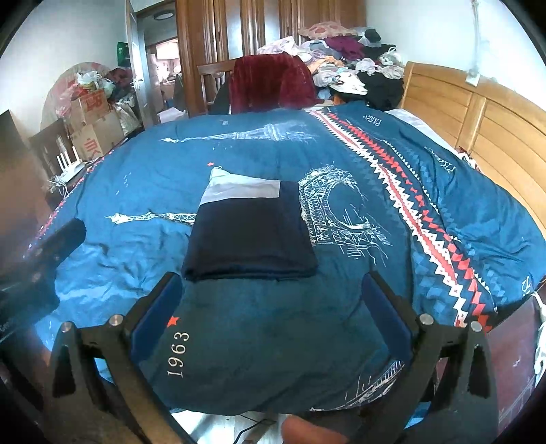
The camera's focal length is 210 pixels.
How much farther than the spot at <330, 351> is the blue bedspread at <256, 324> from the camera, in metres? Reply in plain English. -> Seen from the camera, the blue bedspread at <256, 324> lies further off than the spot at <330, 351> by about 0.042 meters.
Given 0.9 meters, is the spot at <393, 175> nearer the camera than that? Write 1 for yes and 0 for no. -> 1
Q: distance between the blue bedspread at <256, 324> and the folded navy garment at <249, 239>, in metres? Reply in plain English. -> The vector from the blue bedspread at <256, 324> to the folded navy garment at <249, 239> has a length of 0.176 meters.
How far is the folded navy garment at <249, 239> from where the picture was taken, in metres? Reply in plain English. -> The camera sees the folded navy garment at <249, 239> at a depth of 0.428 meters.
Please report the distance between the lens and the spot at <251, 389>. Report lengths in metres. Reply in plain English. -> The distance between the lens and the spot at <251, 389> is 0.229 meters.
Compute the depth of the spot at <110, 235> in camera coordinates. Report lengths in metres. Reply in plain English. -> The camera sees the spot at <110, 235> at a depth of 0.463 meters.
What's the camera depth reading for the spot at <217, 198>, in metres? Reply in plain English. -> The spot at <217, 198> is at a depth of 0.531 meters.
